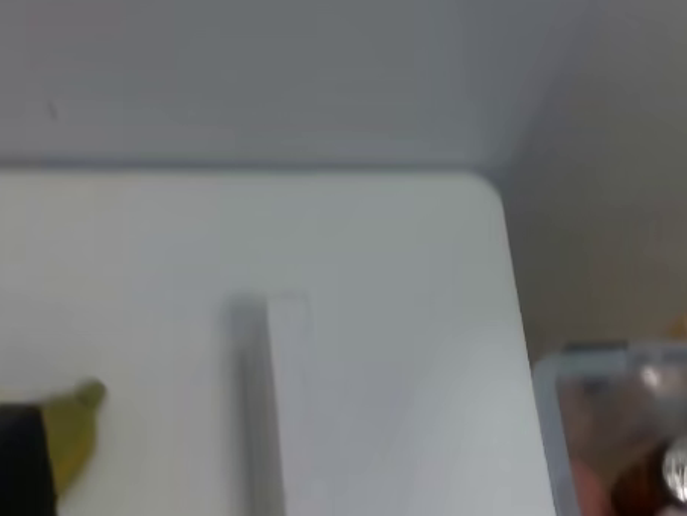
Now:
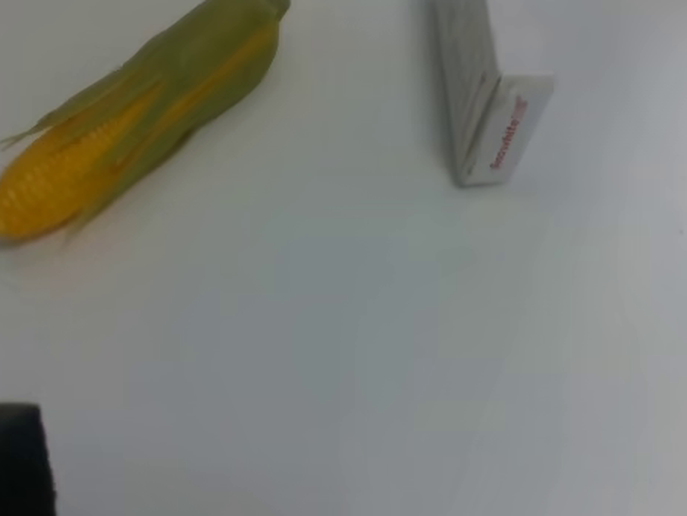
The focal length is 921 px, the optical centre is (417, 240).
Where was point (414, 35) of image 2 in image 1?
[224, 398]
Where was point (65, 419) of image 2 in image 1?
out of view
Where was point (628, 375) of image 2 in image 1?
out of view
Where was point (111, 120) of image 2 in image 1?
out of view
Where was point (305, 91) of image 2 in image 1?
[119, 477]
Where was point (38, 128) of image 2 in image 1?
out of view
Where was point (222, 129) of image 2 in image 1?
out of view
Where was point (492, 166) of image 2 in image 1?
out of view
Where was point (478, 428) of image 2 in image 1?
out of view
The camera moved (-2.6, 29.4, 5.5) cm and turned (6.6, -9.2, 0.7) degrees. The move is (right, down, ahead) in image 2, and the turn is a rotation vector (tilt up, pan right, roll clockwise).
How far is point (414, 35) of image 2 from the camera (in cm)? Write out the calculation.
In image 1: (224, 398)
Lens distortion: small
With the camera's turn undone = (224, 398) rotated by (-6.6, 9.2, -0.7) degrees = (374, 507)
Parallax in y = 507 - 35 = 472 px
Pixels from centre = 507 - 240 = 267 px
Depth = (focal length * move down - pixels from centre * move ahead) / parallax = (921 * 29.4 - 267 * 5.5) / 472 = (27077.4 - 1468.5) / 472 = 25608.9 / 472 = 54.3 cm
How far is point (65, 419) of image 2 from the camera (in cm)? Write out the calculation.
In image 1: out of view, so can't triangulate
Depth by eye: about 39.5 cm
